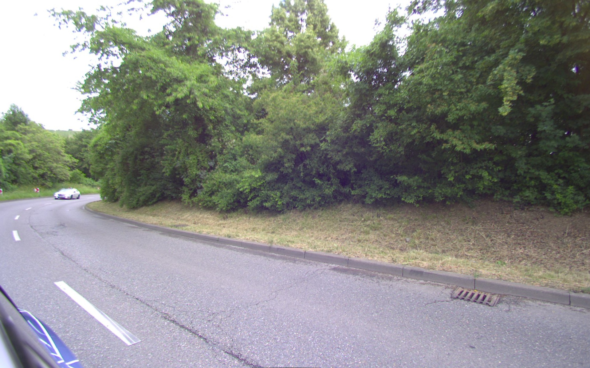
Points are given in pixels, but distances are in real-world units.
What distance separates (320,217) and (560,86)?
5801 mm

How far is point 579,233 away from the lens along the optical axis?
5.17 meters

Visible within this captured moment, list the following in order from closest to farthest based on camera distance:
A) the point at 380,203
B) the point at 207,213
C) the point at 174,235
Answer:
the point at 380,203 → the point at 174,235 → the point at 207,213

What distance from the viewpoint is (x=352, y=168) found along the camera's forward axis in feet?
26.7

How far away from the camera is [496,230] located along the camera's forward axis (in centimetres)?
593

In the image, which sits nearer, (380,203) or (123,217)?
(380,203)

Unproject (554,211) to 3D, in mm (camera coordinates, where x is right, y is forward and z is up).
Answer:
(4967, 5762, -525)

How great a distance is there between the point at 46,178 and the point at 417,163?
5699 centimetres

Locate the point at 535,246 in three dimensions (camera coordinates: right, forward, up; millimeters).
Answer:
(4197, 5245, -1062)

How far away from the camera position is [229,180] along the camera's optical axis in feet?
36.3

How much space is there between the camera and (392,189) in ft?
26.1

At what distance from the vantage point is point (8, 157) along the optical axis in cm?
3652

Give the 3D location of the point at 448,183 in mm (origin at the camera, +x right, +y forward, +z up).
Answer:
(3583, 6950, -11)

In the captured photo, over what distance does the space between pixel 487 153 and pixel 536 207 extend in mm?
1419

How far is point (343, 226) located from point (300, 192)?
220cm

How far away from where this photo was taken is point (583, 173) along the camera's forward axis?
5.58m

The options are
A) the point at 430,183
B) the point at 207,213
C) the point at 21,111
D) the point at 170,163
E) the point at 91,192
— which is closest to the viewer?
the point at 430,183

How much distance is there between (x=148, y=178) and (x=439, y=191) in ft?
53.4

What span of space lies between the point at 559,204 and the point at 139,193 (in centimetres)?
1887

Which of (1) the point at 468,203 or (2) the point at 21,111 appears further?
(2) the point at 21,111

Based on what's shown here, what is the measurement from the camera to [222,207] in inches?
455

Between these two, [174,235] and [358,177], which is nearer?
[358,177]

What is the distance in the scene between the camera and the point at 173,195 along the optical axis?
655 inches
